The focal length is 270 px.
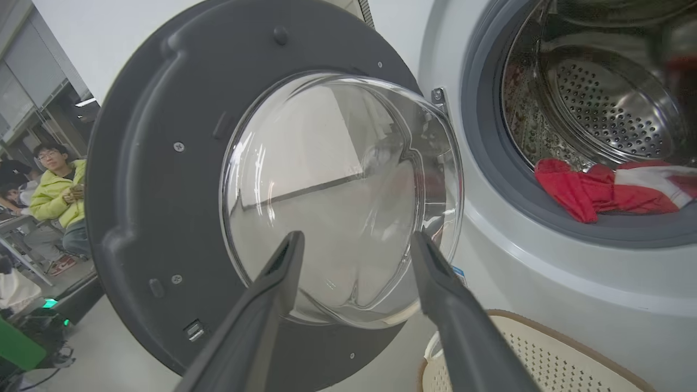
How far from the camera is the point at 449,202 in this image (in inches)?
12.30

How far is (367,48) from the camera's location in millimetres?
314

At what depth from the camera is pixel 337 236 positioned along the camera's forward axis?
0.274 m

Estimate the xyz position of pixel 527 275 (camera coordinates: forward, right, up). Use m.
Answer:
(0.403, 0.273, -0.121)

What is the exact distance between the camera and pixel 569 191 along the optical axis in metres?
0.348

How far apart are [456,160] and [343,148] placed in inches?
5.13

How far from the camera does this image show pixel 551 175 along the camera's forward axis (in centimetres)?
37.2

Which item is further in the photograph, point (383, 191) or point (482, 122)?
point (482, 122)

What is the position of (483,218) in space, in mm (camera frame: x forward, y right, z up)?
(424, 213, -34)

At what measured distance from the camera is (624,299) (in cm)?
29.6

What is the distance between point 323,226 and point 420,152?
0.466 feet

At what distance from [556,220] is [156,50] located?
0.467 metres

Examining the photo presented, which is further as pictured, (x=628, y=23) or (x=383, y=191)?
(x=628, y=23)

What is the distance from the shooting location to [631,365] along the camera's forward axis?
31.0 cm

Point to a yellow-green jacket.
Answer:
[55,191]

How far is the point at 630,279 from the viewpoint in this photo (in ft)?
0.954

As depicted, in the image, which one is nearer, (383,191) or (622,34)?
(383,191)

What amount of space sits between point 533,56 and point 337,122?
0.428 metres
